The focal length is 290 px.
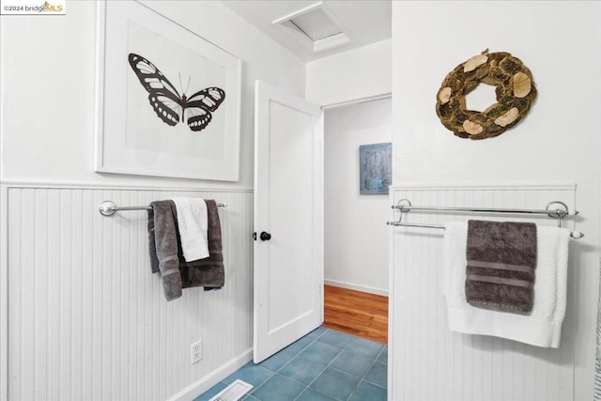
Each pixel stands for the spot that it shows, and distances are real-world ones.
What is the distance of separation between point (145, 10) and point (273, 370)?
2.27 meters

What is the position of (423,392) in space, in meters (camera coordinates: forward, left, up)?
(1.44, -0.62, -0.96)

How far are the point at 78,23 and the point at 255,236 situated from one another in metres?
1.42

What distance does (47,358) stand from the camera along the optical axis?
1160 millimetres

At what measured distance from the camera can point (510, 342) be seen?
4.12 ft

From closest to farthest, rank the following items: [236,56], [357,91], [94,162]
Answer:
[94,162], [236,56], [357,91]

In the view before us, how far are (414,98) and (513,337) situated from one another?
3.80 feet

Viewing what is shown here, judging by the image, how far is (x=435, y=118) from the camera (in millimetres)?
1432

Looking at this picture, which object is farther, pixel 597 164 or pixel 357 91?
pixel 357 91

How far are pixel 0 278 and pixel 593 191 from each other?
2.27 meters

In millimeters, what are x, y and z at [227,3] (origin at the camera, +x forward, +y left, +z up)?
(1870, 475, 1286)

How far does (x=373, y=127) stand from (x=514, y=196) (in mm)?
2451

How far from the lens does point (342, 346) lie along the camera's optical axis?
2.32 metres

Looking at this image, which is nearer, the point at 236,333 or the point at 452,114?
the point at 452,114

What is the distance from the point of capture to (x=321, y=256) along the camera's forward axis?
2650 millimetres

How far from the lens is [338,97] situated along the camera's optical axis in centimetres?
252

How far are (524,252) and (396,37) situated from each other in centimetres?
120

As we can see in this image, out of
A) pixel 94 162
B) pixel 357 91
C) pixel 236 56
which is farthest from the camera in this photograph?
pixel 357 91

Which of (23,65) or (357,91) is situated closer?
(23,65)

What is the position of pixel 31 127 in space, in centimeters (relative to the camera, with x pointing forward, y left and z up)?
(112, 105, 29)

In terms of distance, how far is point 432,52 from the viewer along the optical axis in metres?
1.44

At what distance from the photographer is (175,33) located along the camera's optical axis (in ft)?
5.19

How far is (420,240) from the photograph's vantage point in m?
1.46
